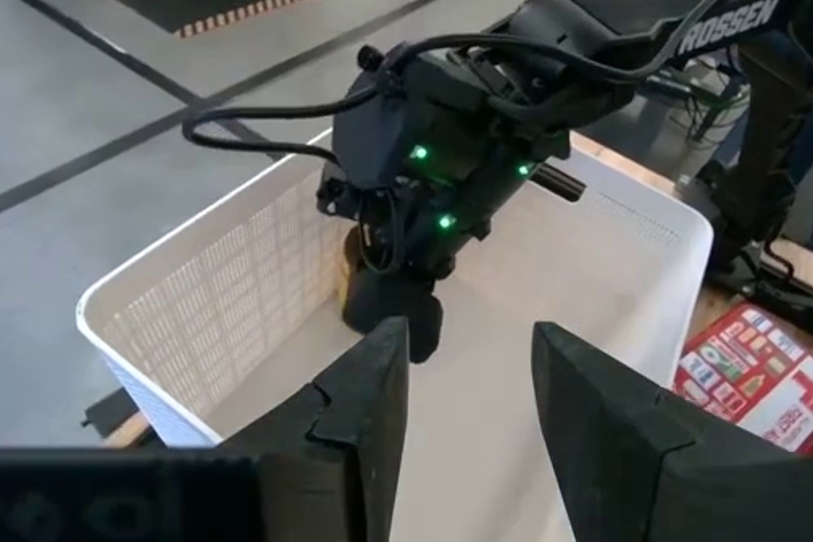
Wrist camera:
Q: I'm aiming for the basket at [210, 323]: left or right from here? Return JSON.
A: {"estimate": "left"}
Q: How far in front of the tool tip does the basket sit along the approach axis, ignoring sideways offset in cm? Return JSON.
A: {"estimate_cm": 23.9}
